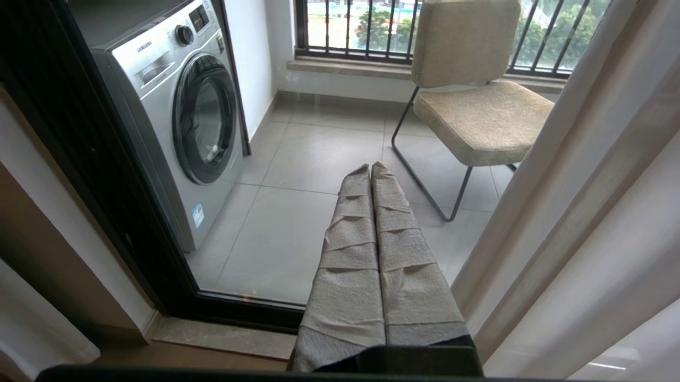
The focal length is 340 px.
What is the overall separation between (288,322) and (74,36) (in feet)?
3.084

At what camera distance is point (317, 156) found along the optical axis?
180.6 cm

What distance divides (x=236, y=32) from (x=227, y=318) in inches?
45.69

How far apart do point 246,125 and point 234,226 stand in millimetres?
510

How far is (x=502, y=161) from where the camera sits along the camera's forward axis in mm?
1309

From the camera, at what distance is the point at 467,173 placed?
138.6 cm

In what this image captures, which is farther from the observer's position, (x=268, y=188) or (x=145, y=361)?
(x=268, y=188)

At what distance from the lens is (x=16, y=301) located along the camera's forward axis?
81.7cm

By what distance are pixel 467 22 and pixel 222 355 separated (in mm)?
1630

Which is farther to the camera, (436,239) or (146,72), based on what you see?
(436,239)

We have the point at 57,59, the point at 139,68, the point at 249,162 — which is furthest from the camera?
the point at 249,162

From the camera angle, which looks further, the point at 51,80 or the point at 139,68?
the point at 139,68

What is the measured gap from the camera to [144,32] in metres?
0.903

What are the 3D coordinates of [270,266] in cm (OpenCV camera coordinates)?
(-28.8, 27.8, 135.5)

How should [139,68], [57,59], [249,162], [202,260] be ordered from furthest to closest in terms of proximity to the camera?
[249,162] → [202,260] → [139,68] → [57,59]

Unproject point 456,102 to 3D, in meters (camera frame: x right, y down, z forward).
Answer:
(0.520, -0.430, 1.544)

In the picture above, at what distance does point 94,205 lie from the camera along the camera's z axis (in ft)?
2.640

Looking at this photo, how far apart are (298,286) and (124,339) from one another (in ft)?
1.942

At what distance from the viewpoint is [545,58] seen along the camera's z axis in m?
1.909

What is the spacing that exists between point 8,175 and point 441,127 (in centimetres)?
133.0

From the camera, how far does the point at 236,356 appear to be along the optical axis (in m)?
1.074

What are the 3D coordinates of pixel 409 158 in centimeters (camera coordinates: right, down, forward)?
(36.1, -20.8, 184.5)

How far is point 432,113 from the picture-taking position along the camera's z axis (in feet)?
4.879
